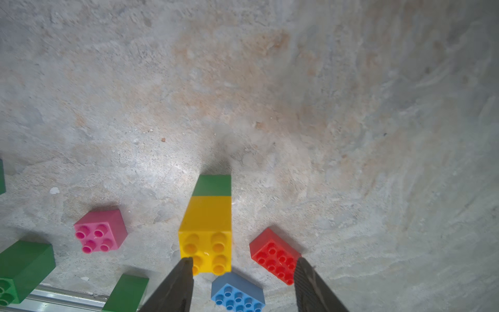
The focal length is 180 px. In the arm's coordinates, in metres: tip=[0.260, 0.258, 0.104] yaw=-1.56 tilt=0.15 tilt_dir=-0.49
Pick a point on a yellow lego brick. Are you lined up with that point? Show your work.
Yellow lego brick: at (205, 232)
Going straight down, the gripper lands at: (237, 186)
Error right in the picture ≈ -0.022 m
Error up in the picture ≈ 0.009 m, after correcting for the viewing angle (in raw pixels, the point is below the landing spot)
Picture right, in the arm's axes = (cos(yaw), sin(yaw)) = (cos(-1.56), sin(-1.56)) = (0.011, -1.000)
Picture up, in the arm's axes = (-sin(yaw), cos(yaw)) = (1.000, 0.011)
Move = error right * picture right + error up * picture up = -0.022 * (0.011, -1.000) + 0.009 * (1.000, 0.011) = (0.009, 0.022) m
New position = tip + move = (0.260, 0.258) + (0.009, 0.022) = (0.269, 0.280) m
Distance to move = sqrt(0.009^2 + 0.022^2) = 0.024 m
Lined up (within 0.02 m)? 0.024 >= 0.02, so no
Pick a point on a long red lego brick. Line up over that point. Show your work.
Long red lego brick: at (273, 252)
Going straight down, the gripper lands at: (237, 186)
Error right in the picture ≈ 0.037 m
Error up in the picture ≈ -0.066 m
Picture right, in the arm's axes = (cos(yaw), sin(yaw)) = (cos(-1.56), sin(-1.56)) = (0.011, -1.000)
Picture up, in the arm's axes = (-sin(yaw), cos(yaw)) = (1.000, 0.011)
Move = error right * picture right + error up * picture up = 0.037 * (0.011, -1.000) + (-0.066) * (1.000, 0.011) = (-0.066, -0.038) m
New position = tip + move = (0.260, 0.258) + (-0.066, -0.038) = (0.194, 0.220) m
Distance to move = sqrt((-0.066)^2 + (-0.038)^2) = 0.076 m
Lined up before the move (within 0.02 m)? 0.076 >= 0.02, so no
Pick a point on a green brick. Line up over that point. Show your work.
Green brick: at (123, 301)
Going straight down, the gripper lands at: (237, 186)
Error right in the picture ≈ -0.123 m
Error up in the picture ≈ -0.114 m
Picture right, in the arm's axes = (cos(yaw), sin(yaw)) = (cos(-1.56), sin(-1.56)) = (0.011, -1.000)
Picture up, in the arm's axes = (-sin(yaw), cos(yaw)) = (1.000, 0.011)
Move = error right * picture right + error up * picture up = -0.123 * (0.011, -1.000) + (-0.114) * (1.000, 0.011) = (-0.115, 0.122) m
New position = tip + move = (0.260, 0.258) + (-0.115, 0.122) = (0.145, 0.380) m
Distance to move = sqrt((-0.115)^2 + 0.122^2) = 0.168 m
Lined up before the move (within 0.02 m)? 0.168 >= 0.02, so no
